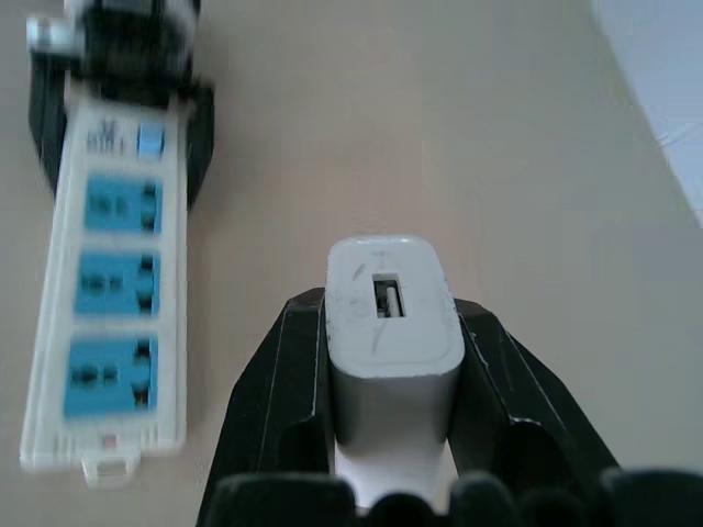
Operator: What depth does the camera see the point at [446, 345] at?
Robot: Depth: 70 millimeters.
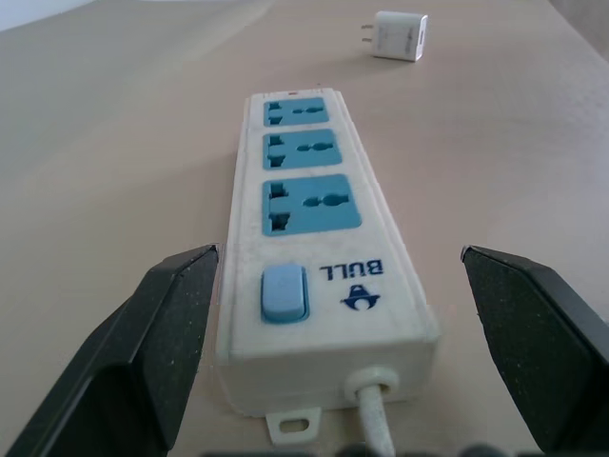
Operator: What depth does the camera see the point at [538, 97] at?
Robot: Depth: 275 millimeters.
